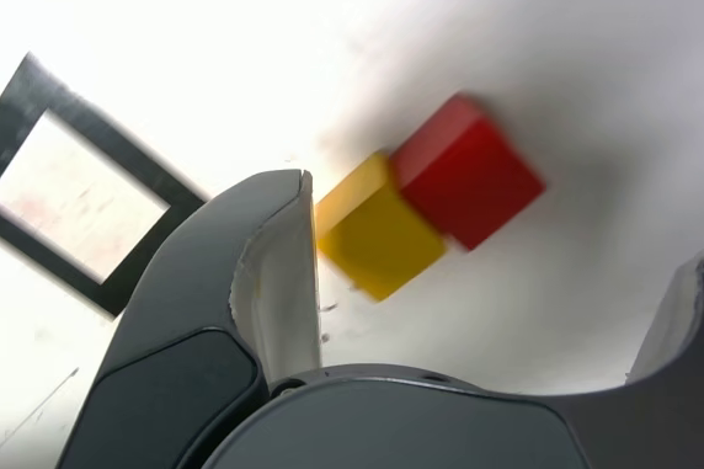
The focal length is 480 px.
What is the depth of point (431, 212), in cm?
18.4
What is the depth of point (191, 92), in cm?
21.0
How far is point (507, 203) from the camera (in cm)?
18.1
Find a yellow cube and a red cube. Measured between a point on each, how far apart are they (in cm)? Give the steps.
Yellow cube: at (372, 234), depth ≈ 18.8 cm
Red cube: at (459, 170), depth ≈ 17.6 cm
Difference across the image ≈ 3.9 cm
Depth difference = 18.8 − 17.6 = 1.2 cm
Straight-line distance = √(difference across the image² + depth difference²) = √(3.9² + 1.2²) = 4.1 cm
